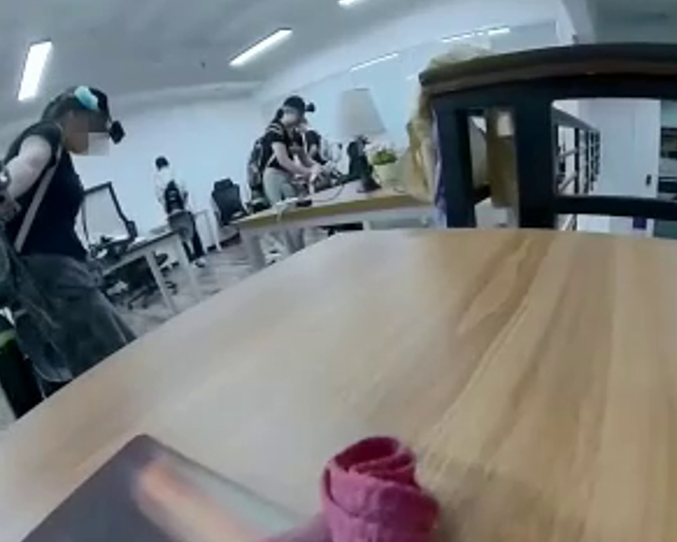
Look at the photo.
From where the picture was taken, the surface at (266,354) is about twenty-eight centimetres away.
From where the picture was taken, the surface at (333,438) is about seventeen centimetres away.
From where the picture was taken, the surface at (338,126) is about one hundred thirty centimetres away.
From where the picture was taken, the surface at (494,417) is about fifteen centimetres away.
